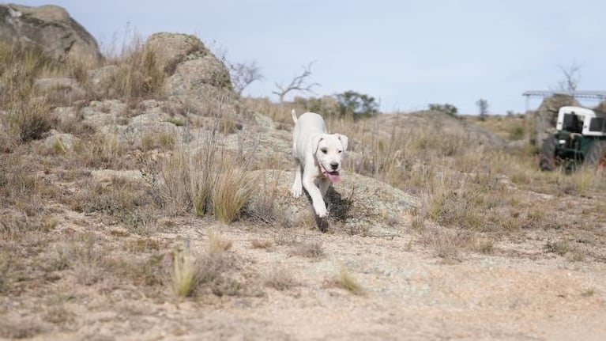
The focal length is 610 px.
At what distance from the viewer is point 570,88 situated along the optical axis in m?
26.2

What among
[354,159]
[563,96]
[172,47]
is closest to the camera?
[354,159]

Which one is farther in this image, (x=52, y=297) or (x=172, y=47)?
(x=172, y=47)

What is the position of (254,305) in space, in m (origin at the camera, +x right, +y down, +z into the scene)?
(-0.38, 1.06, 4.80)

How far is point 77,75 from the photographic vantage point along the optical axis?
49.7 feet

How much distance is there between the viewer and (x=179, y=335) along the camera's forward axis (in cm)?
413

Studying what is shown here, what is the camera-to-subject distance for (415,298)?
5.21 m

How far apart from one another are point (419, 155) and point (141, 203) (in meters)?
8.31

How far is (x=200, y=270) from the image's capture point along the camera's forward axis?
5.02 metres

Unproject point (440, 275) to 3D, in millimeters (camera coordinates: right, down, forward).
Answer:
(1282, 980, 5688)

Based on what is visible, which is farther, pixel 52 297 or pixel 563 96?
pixel 563 96

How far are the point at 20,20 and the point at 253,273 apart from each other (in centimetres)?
1490

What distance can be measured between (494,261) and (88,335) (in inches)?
168

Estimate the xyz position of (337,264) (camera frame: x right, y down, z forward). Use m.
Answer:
(0.33, 0.89, 5.80)

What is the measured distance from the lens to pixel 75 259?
5246 millimetres

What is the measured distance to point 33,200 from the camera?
713 cm

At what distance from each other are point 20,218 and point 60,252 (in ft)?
4.75

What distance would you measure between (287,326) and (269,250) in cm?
187

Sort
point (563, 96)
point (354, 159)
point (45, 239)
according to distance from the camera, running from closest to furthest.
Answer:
point (45, 239) → point (354, 159) → point (563, 96)

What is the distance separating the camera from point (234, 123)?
516 inches

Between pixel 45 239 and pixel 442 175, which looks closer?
pixel 45 239

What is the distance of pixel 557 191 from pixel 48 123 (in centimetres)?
1013

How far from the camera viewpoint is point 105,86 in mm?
14453
